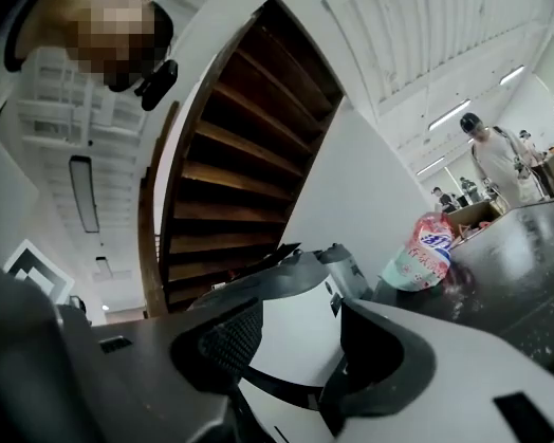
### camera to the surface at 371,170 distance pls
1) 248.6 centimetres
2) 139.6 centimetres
2

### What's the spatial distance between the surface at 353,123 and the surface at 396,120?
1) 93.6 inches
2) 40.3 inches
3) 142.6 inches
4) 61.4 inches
4

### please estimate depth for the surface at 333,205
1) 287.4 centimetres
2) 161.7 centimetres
2

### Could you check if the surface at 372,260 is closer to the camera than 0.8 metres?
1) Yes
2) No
2

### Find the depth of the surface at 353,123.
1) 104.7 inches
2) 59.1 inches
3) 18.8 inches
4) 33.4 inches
2

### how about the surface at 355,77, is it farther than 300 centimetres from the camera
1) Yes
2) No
2

